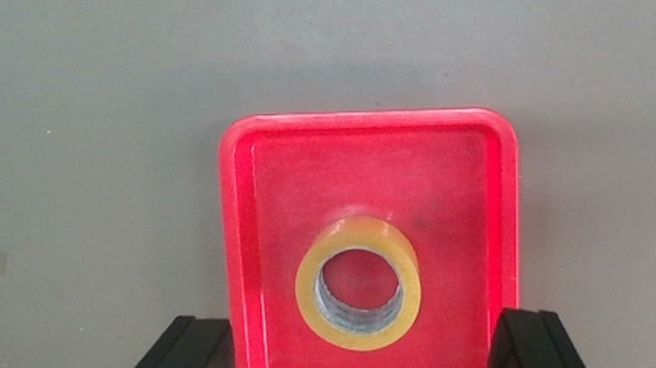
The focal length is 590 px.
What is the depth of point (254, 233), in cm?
55.3
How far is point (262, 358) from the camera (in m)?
0.566
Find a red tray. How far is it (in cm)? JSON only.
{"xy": [372, 120], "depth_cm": 52.4}
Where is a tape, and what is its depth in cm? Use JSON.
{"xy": [306, 289], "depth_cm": 52.0}
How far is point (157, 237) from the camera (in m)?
0.561
